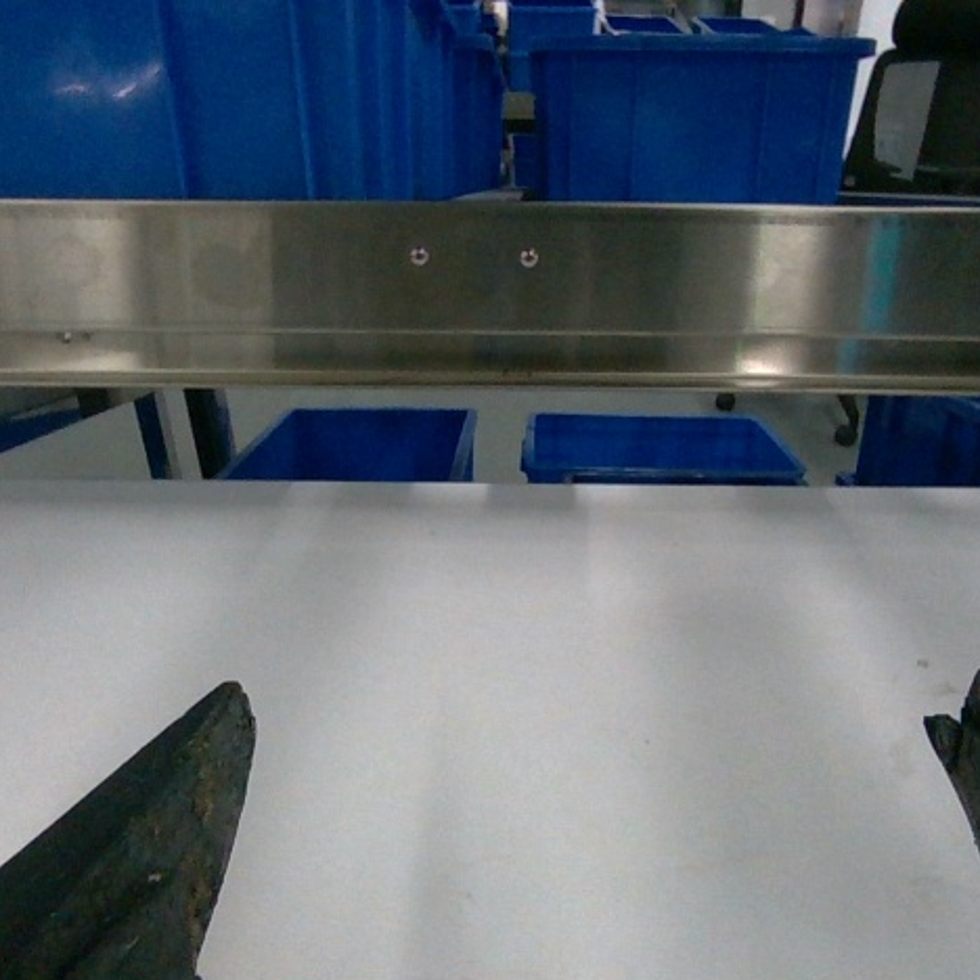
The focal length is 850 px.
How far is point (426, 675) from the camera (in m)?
0.39
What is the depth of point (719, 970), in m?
0.27
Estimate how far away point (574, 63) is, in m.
0.87
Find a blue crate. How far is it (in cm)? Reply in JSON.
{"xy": [648, 116], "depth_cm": 89.1}
